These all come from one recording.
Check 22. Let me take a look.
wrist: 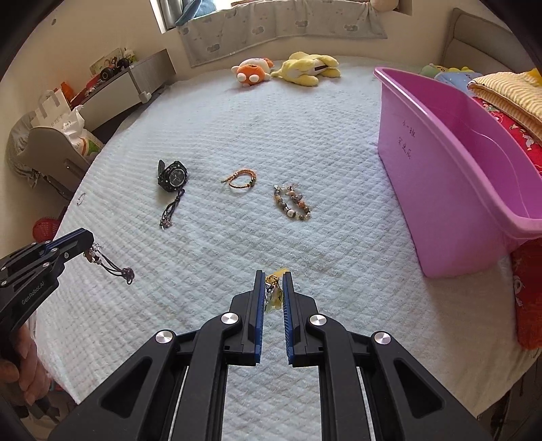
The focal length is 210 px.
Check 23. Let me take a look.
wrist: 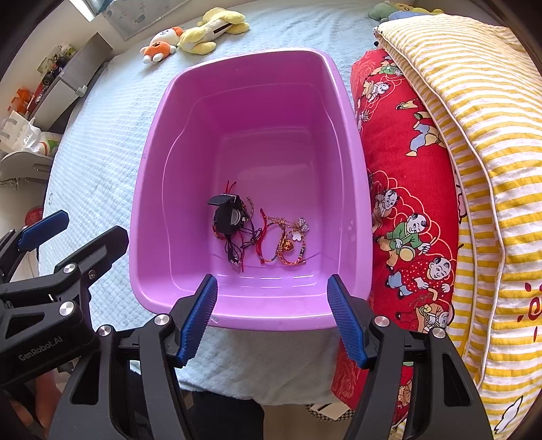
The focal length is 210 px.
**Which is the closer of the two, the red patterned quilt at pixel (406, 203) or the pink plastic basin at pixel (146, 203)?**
the red patterned quilt

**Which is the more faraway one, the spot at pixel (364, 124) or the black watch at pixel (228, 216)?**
the black watch at pixel (228, 216)

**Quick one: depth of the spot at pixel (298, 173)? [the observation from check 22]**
about 37.2 cm

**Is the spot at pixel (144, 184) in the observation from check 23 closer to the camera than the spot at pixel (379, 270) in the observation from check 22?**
yes

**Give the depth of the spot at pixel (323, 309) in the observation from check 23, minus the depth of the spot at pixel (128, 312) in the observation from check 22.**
-9.9 cm

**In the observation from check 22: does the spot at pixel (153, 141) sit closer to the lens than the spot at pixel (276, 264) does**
no

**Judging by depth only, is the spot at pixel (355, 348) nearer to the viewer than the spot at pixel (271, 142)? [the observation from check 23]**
yes

